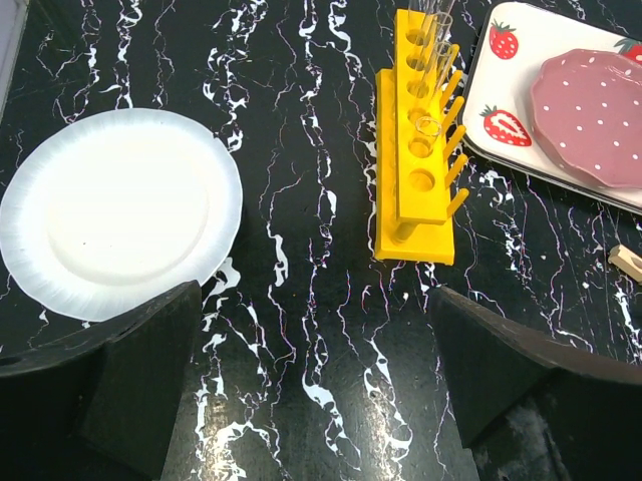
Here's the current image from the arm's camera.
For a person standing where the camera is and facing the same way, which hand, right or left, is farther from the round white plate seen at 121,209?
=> Right
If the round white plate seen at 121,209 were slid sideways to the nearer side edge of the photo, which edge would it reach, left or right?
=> Left
